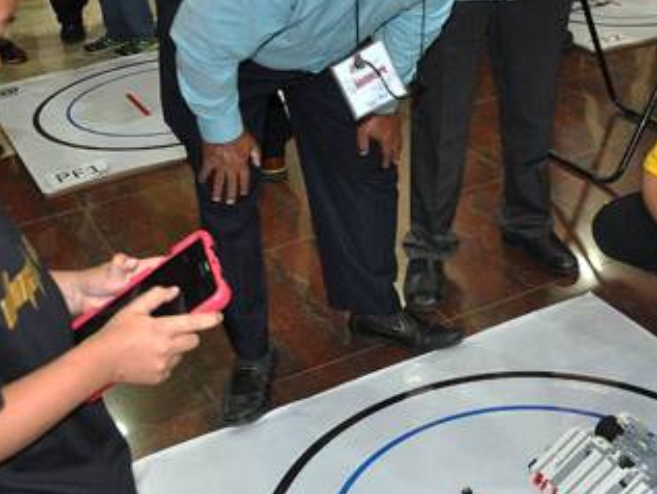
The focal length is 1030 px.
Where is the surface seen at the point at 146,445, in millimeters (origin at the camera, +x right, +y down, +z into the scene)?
(-378, 413, 2167)

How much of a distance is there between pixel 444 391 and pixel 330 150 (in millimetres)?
578

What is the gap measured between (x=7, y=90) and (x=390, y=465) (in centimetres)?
261

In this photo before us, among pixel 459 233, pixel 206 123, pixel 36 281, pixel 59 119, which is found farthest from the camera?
pixel 59 119

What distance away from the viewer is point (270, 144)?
324 centimetres

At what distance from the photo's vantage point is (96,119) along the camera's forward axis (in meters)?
3.74

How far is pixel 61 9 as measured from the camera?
14.9 ft

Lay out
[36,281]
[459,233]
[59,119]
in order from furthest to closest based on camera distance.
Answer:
[59,119], [459,233], [36,281]

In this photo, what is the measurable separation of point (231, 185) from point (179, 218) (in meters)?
1.16

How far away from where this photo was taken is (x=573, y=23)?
14.4 feet

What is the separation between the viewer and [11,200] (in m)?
3.25

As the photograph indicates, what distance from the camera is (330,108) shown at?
2.04 meters

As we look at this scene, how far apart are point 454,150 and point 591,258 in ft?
1.78

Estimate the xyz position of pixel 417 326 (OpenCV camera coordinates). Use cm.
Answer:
(21, 19, 238)

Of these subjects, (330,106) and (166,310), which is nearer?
(166,310)

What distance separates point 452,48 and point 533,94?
10.7 inches

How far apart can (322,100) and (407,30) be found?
22 cm

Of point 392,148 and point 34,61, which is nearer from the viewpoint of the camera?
point 392,148

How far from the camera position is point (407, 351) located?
93.7 inches

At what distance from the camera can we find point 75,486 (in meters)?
1.11

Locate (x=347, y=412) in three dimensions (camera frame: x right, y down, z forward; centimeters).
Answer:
(4, 35, 219)

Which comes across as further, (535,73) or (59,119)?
(59,119)

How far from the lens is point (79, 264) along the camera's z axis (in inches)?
113
